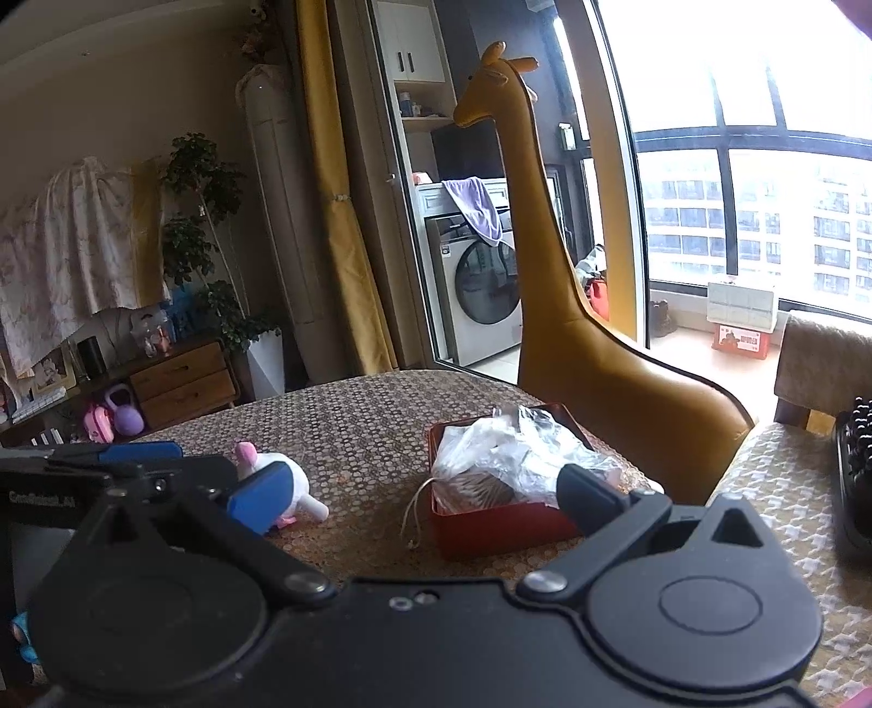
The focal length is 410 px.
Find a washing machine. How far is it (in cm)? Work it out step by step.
Position in the image: (477, 276)
Opposite edges: (468, 224), (488, 356)
Size in the image = sqrt((488 - 468)**2 + (356 - 224)**2) = 134 px
True size ~ 72.9 cm
Depth = focal length * true size / size in the image = 410 * 72.9 / 134 = 223.1 cm
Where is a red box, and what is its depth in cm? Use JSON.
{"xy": [513, 527], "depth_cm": 35.6}
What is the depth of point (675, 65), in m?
1.52
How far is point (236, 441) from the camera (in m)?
0.71
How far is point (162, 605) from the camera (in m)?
0.04
